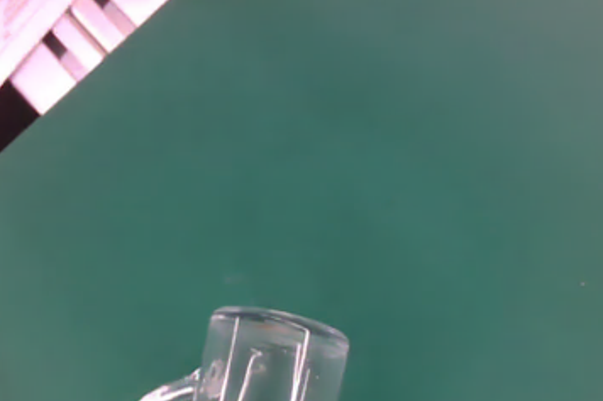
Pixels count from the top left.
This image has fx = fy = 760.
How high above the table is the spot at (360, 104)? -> 0.0 inches
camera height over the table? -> 16.9 inches
